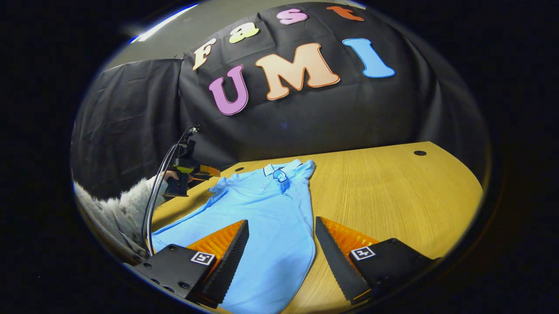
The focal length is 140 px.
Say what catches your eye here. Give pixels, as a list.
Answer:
- fuzzy sleeve (117, 209)

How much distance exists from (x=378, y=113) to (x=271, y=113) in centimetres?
51.0

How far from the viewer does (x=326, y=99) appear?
53.2cm

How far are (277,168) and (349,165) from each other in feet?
1.004

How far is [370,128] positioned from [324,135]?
0.222 meters

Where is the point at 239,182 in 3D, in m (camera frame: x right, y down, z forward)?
(-0.166, 0.103, 0.553)

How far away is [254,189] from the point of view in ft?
1.510

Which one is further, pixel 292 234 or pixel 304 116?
pixel 304 116

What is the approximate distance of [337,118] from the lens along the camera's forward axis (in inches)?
21.72

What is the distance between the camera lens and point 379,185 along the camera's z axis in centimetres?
27.4

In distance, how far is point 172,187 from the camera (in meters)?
0.313

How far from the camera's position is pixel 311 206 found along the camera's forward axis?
0.289 m

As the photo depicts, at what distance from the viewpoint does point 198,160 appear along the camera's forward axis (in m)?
0.962

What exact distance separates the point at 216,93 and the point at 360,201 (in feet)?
3.085

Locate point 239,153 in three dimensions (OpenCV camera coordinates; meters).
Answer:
(-0.253, -0.055, 0.862)

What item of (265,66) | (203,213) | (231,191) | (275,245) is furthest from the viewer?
(265,66)

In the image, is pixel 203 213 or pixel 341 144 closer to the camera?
pixel 203 213

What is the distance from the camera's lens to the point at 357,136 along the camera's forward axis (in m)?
0.547
